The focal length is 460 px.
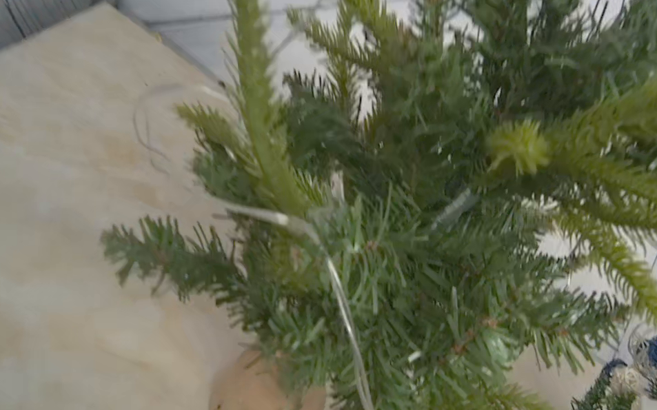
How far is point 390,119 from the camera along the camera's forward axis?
220mm

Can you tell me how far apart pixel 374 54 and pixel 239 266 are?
4.42 inches

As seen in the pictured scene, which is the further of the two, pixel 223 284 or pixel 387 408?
pixel 223 284

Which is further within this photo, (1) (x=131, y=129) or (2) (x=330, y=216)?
(1) (x=131, y=129)

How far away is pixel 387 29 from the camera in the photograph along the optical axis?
0.21 meters

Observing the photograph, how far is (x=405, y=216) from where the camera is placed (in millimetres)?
209

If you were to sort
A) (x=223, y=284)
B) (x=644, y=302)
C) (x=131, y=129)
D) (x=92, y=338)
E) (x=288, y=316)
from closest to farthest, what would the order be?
(x=644, y=302) < (x=288, y=316) < (x=223, y=284) < (x=92, y=338) < (x=131, y=129)

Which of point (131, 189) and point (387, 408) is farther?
point (131, 189)

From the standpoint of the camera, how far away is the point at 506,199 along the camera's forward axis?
20.1 centimetres

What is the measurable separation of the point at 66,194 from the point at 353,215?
1.073 ft

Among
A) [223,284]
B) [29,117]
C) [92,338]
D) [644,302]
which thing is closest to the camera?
[644,302]

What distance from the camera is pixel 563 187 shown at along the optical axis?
0.18m

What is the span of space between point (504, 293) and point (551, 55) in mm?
93

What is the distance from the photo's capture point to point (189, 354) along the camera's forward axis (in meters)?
0.39

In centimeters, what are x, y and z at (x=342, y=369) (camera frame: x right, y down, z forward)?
(0.7, 6.9, 20.0)

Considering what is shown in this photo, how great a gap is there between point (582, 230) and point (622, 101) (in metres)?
0.06

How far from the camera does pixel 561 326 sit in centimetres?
19.0

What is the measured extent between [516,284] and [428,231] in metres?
0.05

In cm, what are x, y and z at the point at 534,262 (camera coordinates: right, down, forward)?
(10.1, 2.6, 21.0)

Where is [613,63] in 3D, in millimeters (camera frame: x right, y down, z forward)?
(104, -49, 161)

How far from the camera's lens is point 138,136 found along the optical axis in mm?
513

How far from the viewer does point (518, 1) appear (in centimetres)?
18.5

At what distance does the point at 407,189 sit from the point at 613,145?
0.09 metres
